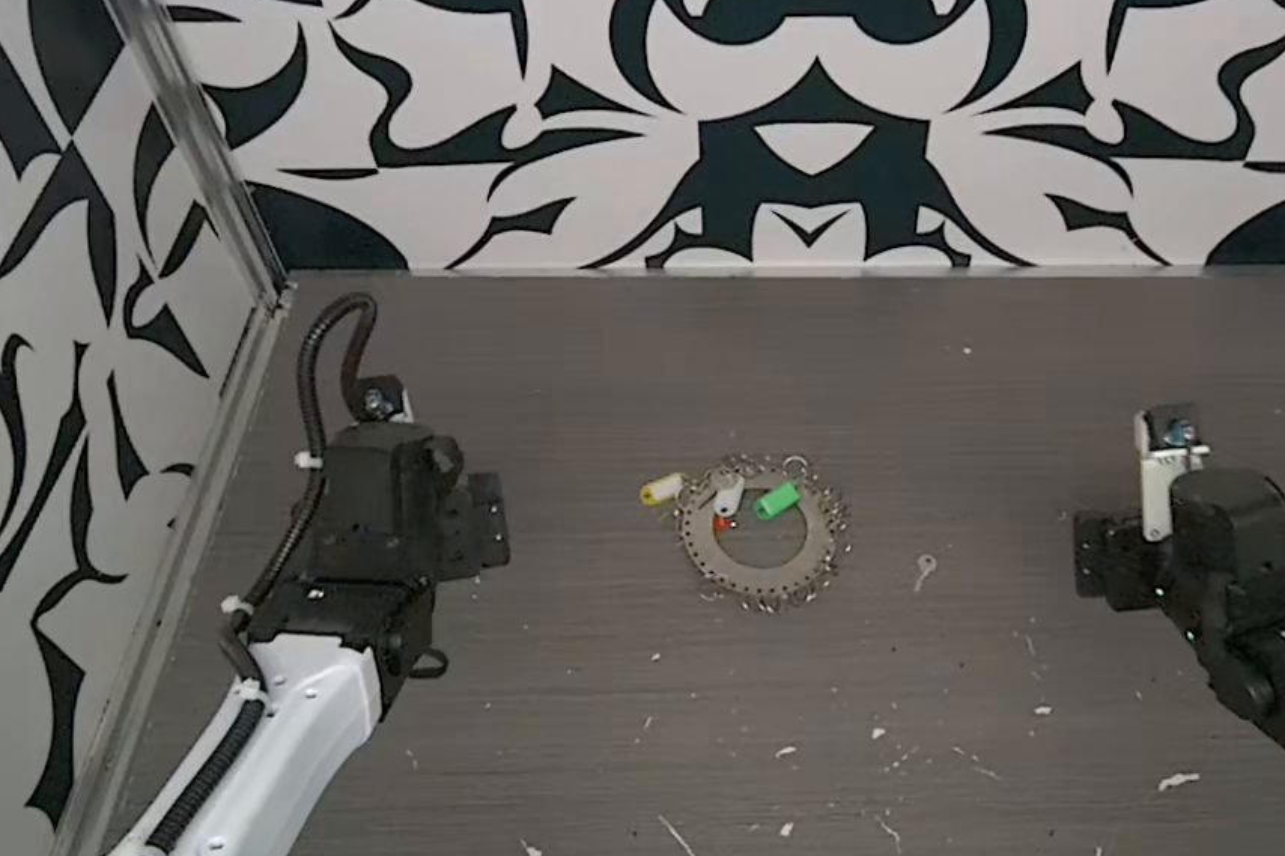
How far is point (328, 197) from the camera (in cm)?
119.8
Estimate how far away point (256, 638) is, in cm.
58.2
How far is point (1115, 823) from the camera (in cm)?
86.3
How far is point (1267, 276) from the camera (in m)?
1.26
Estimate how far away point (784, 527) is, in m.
1.03
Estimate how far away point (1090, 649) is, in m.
0.96
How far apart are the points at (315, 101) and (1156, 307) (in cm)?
90.8
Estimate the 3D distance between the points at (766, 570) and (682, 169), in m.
0.43
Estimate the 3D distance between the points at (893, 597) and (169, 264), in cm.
74.6
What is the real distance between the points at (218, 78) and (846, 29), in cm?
59.1
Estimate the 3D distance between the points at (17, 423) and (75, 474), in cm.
8.6
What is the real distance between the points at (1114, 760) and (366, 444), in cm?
61.5
